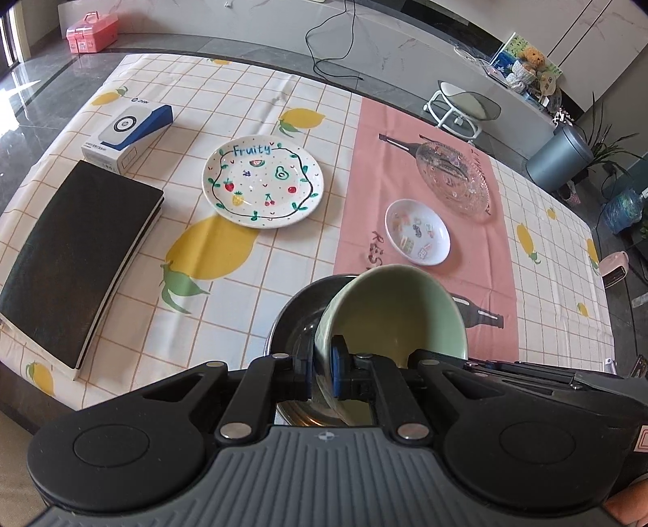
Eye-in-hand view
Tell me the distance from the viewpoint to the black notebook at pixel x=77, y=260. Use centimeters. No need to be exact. 22 cm
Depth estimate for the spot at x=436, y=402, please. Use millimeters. 76 mm
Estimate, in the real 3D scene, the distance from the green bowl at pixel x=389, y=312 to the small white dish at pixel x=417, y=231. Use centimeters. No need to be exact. 23 cm
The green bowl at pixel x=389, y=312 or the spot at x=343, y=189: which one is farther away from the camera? the spot at x=343, y=189
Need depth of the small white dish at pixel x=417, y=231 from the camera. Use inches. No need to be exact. 15 in
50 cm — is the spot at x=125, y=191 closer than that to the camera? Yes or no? yes
